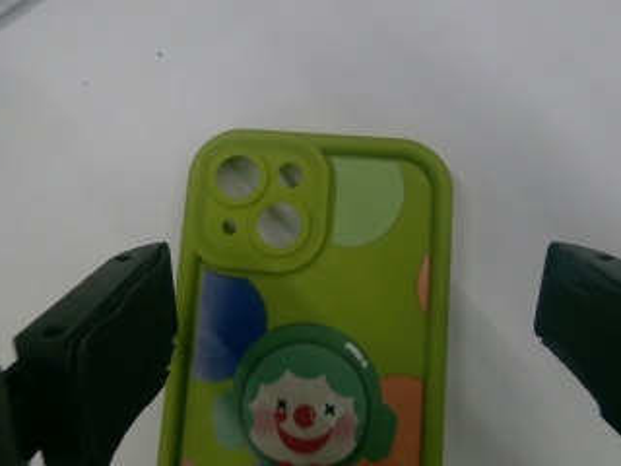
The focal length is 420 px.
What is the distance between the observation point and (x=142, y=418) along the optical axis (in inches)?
5.00

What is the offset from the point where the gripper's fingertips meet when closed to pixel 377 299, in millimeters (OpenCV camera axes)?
(8, 12, 6)

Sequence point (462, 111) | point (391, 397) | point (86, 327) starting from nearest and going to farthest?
1. point (86, 327)
2. point (391, 397)
3. point (462, 111)

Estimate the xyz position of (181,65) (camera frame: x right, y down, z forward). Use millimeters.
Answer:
(-43, -56, 141)

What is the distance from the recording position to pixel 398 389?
115 mm

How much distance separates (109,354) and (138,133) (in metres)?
0.096

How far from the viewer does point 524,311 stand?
0.126 m

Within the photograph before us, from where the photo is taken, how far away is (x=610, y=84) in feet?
0.439

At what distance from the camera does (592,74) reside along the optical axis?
0.134 meters

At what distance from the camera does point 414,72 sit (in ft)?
0.449

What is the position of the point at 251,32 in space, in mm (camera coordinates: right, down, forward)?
(-20, -67, 141)

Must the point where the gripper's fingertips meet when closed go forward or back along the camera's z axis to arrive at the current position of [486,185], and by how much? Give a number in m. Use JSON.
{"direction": "forward", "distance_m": 0.019}

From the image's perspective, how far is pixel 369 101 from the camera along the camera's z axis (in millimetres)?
136

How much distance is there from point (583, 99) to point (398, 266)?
0.083 meters

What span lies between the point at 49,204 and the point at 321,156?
90 mm

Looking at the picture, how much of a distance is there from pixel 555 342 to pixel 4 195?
0.535 feet

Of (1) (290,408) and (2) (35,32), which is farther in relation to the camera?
(2) (35,32)

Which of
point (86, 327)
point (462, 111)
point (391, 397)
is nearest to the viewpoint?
point (86, 327)

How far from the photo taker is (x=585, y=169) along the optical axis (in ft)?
0.429

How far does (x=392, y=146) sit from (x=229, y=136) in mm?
48

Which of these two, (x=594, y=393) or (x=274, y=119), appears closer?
(x=594, y=393)

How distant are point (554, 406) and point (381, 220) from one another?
0.248ft

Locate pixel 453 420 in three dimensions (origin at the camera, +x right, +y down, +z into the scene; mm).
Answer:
(42, 55, 124)

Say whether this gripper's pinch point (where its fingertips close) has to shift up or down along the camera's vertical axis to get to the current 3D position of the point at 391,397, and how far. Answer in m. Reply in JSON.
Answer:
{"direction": "down", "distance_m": 0.038}

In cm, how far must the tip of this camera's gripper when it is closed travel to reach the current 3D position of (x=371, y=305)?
1.6

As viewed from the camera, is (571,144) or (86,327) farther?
(571,144)

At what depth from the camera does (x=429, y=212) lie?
0.394ft
